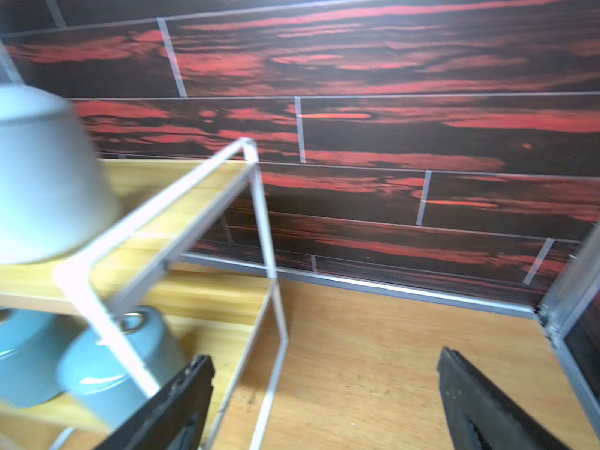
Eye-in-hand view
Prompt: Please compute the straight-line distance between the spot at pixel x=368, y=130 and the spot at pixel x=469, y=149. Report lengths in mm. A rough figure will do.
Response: About 161 millimetres

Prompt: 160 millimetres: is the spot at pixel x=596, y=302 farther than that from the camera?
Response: Yes

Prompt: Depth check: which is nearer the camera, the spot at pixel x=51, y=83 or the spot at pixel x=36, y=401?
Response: The spot at pixel x=36, y=401

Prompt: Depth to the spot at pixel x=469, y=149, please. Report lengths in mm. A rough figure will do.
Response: About 375 millimetres

